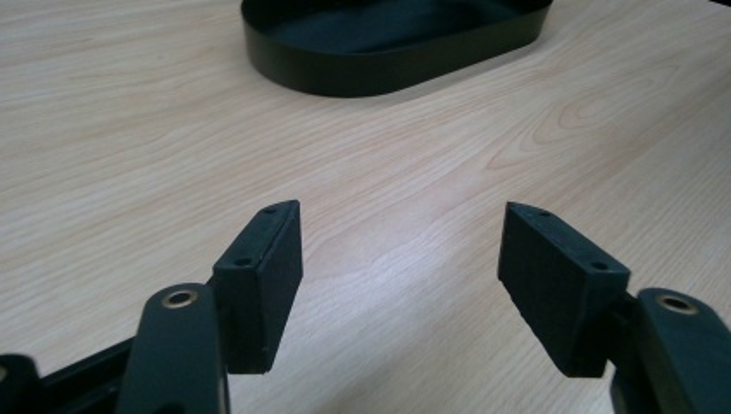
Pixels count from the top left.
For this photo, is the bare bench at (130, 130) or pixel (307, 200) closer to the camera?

It looks like pixel (307, 200) is nearer.

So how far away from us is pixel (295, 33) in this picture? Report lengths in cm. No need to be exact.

31cm.

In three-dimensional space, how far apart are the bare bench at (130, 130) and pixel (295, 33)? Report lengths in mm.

The distance is about 158mm.

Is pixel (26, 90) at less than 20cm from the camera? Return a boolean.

false

